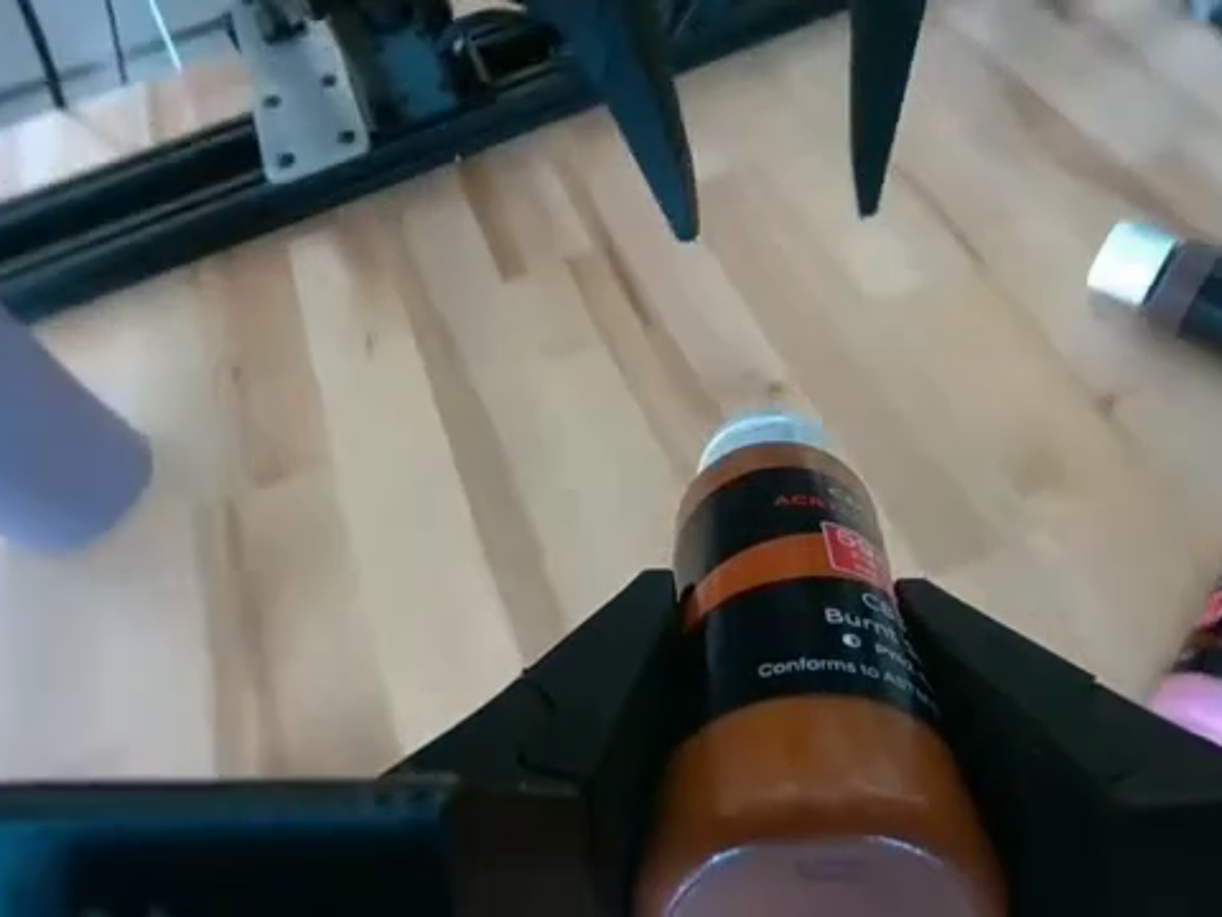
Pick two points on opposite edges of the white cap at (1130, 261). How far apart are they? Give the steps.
Actual size ≈ 2.9 cm
Endpoints: (1113, 297), (1149, 224)
Apparent size = √((1149 - 1113)² + (297 - 224)²) = 81 px
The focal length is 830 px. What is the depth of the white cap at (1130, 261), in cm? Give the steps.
Distance = focal length × actual size / apparent size = 830 × 2.9 / 81 = 29.7 cm
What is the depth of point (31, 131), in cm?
46.9
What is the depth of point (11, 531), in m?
0.30
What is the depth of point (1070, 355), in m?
0.31
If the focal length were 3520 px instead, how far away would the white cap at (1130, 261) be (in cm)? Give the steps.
Distance = focal length × actual size / apparent size = 3520 × 2.9 / 81 = 126.0 cm
